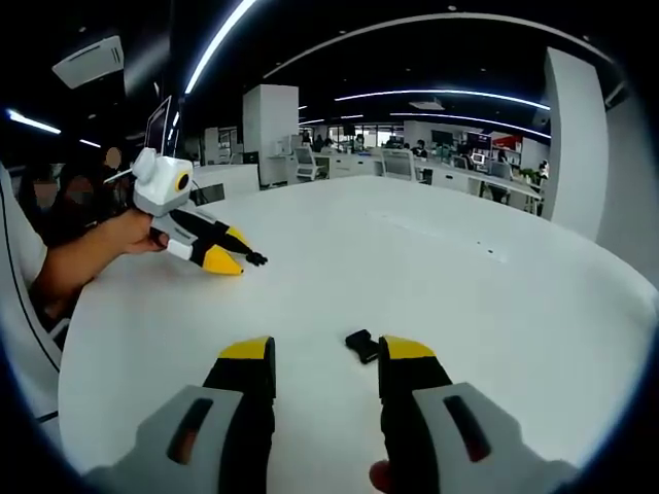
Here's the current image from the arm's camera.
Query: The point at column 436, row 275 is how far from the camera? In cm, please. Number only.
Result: 25.1
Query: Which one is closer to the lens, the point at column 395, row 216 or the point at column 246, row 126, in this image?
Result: point at column 395, row 216
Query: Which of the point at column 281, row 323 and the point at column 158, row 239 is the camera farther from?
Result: point at column 158, row 239
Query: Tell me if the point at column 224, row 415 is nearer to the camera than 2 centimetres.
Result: nope
